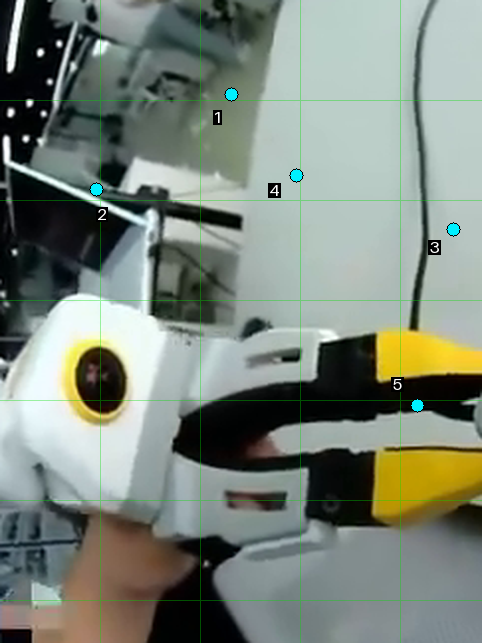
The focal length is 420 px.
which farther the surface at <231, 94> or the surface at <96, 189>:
the surface at <231, 94>
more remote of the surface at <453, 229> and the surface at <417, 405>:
the surface at <453, 229>
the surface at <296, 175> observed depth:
0.54m
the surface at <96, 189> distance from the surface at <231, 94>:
2.90m
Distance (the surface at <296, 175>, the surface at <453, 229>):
0.28m
